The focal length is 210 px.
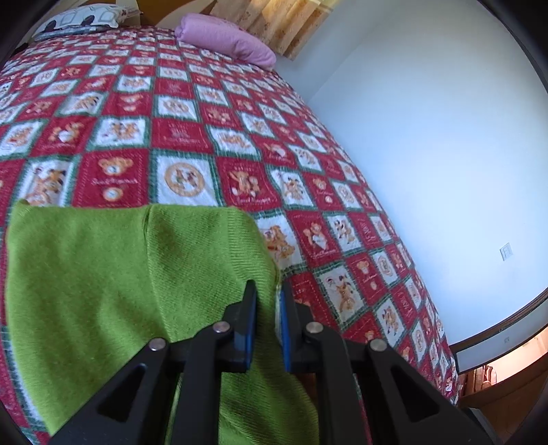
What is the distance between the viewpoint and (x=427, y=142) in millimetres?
935

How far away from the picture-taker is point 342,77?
1485 mm

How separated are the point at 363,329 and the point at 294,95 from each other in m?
0.932

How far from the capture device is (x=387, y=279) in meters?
0.359

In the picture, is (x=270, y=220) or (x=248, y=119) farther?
(x=248, y=119)

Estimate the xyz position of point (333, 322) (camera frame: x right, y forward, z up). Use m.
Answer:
(0.080, 0.232, -0.110)

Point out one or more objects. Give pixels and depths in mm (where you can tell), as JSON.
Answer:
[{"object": "pink pillow", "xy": [226, 39]}, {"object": "bed", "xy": [178, 113], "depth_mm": 287}]

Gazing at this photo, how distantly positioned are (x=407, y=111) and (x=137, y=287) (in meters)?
1.649

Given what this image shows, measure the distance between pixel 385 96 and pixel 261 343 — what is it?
1.780 meters

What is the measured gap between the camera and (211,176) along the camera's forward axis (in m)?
0.251

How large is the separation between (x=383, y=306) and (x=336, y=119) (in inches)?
68.80

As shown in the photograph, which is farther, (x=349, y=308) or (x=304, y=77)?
(x=304, y=77)

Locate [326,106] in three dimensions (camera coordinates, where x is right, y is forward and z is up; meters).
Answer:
(0.557, 1.661, 1.185)

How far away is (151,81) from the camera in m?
0.299

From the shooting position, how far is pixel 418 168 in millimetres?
1003

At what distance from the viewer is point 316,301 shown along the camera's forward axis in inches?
9.28

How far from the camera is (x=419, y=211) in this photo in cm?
99.1

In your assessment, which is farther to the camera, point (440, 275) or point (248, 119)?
point (440, 275)
